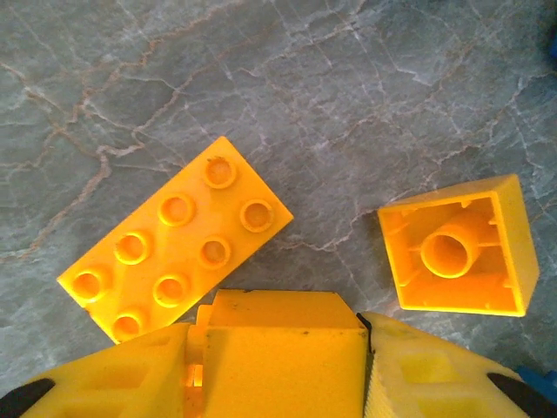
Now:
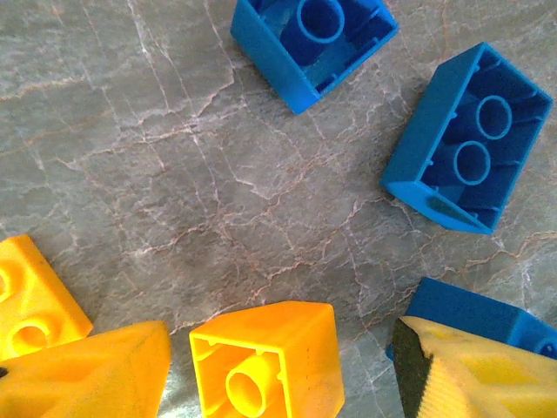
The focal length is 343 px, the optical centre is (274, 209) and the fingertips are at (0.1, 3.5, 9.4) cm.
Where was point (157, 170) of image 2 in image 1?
[326, 68]
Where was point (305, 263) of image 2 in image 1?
[472, 146]
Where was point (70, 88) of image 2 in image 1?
[245, 4]
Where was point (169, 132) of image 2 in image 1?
[332, 32]
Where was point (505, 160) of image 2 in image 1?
out of view
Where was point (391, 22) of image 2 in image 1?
out of view
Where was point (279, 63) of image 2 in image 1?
out of view
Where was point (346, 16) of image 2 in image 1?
out of view
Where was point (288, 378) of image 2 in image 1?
[503, 219]
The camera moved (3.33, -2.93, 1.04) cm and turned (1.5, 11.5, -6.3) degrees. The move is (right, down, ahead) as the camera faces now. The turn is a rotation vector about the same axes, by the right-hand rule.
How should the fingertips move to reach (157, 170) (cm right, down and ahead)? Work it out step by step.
Same point in image 1: (326, 68)
Lens distortion: small
Without the rotation = (326, 68) rotated by (-1.5, -11.5, 6.3) degrees = (271, 83)
Parallax in x = 271 - 157 = 114 px
Pixels from centre = 271 - 274 = -3 px
Depth = (focal length * move right - pixels from centre * move ahead) / parallax = (343 * 3.33 - (-3) * 1.04) / 114 = (1142.19 - (-3.12)) / 114 = 1145.31 / 114 = 10.0 cm
Right of the camera = (x - centre x) * depth / focal length = (157 - 274) * 10.0 / 343 = -3.4 cm
Down from the camera = (y - centre y) * depth / focal length = (170 - 209) * 10.0 / 343 = -1.1 cm
Offset = (right, down, depth) - fingertips = (-3.4, -1.1, 10.0) - (0.1, 3.5, 9.4) = (-3.5, -4.6, 0.6) cm
Between the fingers? no
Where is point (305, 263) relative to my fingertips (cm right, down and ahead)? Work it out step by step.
Same point in image 1: (472, 146)
Lens distortion: small
Without the rotation = (472, 146) rotated by (-1.5, -11.5, 6.3) degrees = (393, 177)
Parallax in x = 393 - 305 = 88 px
Pixels from centre = 393 - 274 = 119 px
Depth = (focal length * move right - pixels from centre * move ahead) / parallax = (343 * 3.33 - 119 * 1.04) / 88 = (1142.19 - 123.76) / 88 = 1018.43 / 88 = 11.6 cm
Right of the camera = (x - centre x) * depth / focal length = (305 - 274) * 11.6 / 343 = 1.0 cm
Down from the camera = (y - centre y) * depth / focal length = (263 - 209) * 11.6 / 343 = 1.8 cm
Offset = (right, down, depth) - fingertips = (1.0, 1.8, 11.6) - (0.1, 3.5, 9.4) = (0.9, -1.7, 2.2) cm
Between the fingers? no
